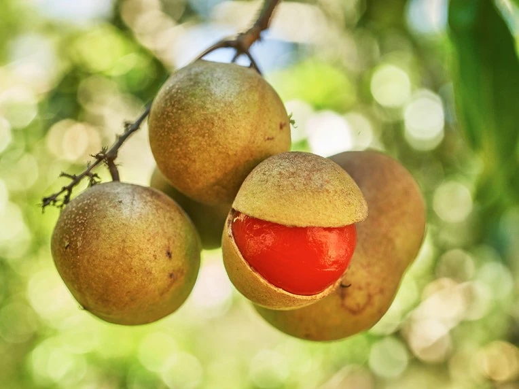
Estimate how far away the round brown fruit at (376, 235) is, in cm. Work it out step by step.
Opposite edges: (394, 159), (302, 339)
Actual size ≈ 4.0 cm
Apparent size = √((394 - 302)² + (339 - 159)²) = 202 px
Focal length ≈ 1460 px
Depth = focal length · actual size / apparent size = 1460 · 4.0 / 202 = 28.9 cm
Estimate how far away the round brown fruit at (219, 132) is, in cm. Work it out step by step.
Opposite edges: (213, 61), (213, 205)
Actual size ≈ 2.7 cm
Apparent size = 205 - 61 = 144 px
Depth = focal length · actual size / apparent size = 1460 · 2.7 / 144 = 27.4 cm
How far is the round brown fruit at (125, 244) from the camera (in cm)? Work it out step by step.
Opposite edges: (50, 249), (201, 249)
Actual size ≈ 2.8 cm
Apparent size = 201 - 50 = 151 px
Depth = focal length · actual size / apparent size = 1460 · 2.8 / 151 = 27.1 cm
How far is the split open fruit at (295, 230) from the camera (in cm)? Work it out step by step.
Opposite edges: (294, 151), (294, 309)
Actual size ≈ 2.8 cm
Apparent size = 309 - 151 = 158 px
Depth = focal length · actual size / apparent size = 1460 · 2.8 / 158 = 25.9 cm
